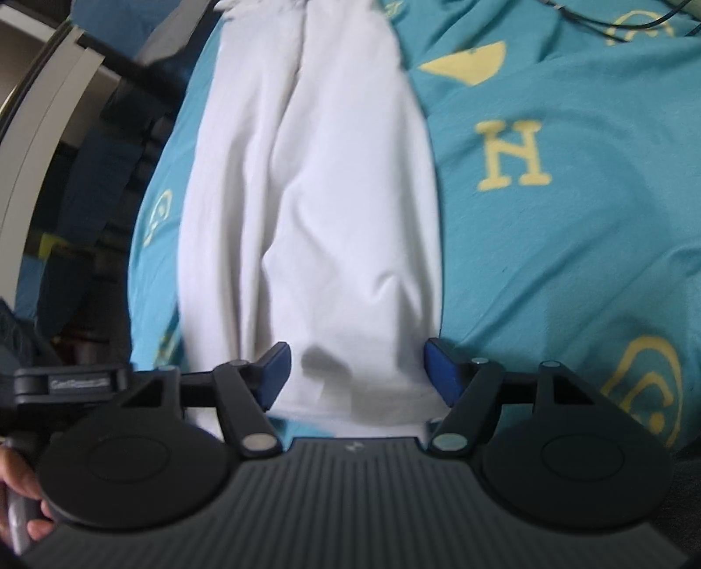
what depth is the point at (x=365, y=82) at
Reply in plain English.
Roughly 22.0 cm.
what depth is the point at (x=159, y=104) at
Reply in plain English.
Roughly 76.8 cm.
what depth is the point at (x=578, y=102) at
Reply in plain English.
Roughly 15.4 cm.
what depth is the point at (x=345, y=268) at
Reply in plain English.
Roughly 19.0 cm.
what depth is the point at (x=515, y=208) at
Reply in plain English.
Roughly 16.5 cm.
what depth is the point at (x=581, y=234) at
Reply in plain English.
Roughly 14.6 cm.
